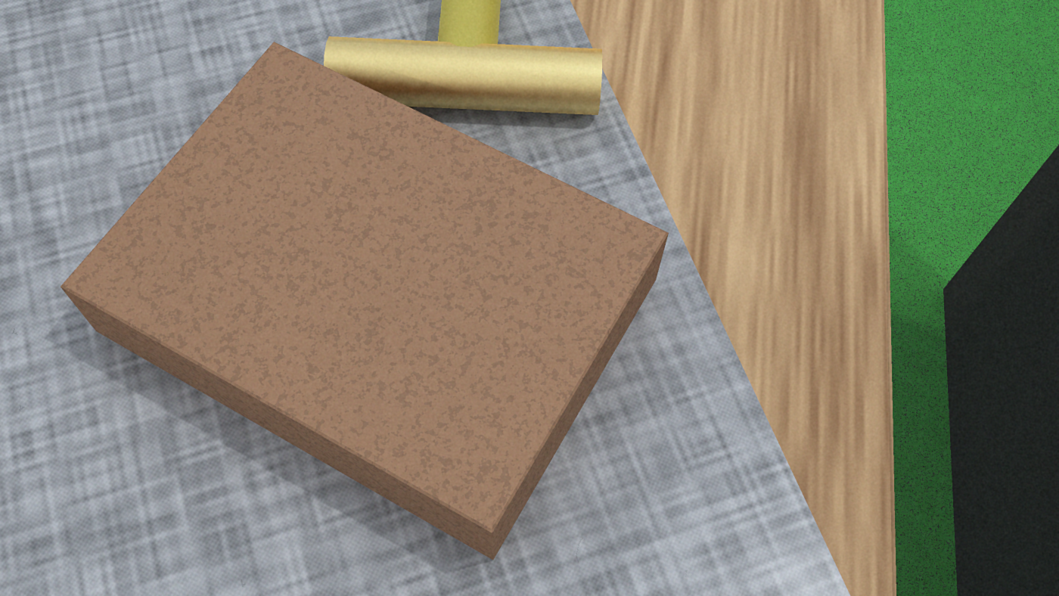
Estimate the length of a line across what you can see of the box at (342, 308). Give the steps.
Physical size ≈ 12.7 cm
Edges: (272, 432), (448, 126)
Size in the image = √((448 − 272)² + (432 − 126)²) = 353 px
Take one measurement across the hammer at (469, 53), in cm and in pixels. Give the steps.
Physical size ≈ 11.0 cm
Edges: (325, 47), (601, 60)
Size in the image = √((601 − 325)² + (60 − 47)²) = 276 px
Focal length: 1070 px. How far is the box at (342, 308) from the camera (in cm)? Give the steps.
Distance from the camera = focal length × physical size ÷ size in the image = 1070 × 12.7 ÷ 353 = 38.5 cm
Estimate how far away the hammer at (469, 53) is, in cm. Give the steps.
Distance from the camera = focal length × physical size ÷ size in the image = 1070 × 11.0 ÷ 276 = 42.6 cm
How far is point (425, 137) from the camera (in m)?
0.392
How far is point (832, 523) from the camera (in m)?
0.369
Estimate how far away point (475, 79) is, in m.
0.422
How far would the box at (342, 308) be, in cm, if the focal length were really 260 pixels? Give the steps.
Distance from the camera = focal length × physical size ÷ size in the image = 260 × 12.7 ÷ 353 = 9.4 cm
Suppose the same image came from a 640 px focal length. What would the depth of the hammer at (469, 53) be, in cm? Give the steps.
Distance from the camera = focal length × physical size ÷ size in the image = 640 × 11.0 ÷ 276 = 25.5 cm
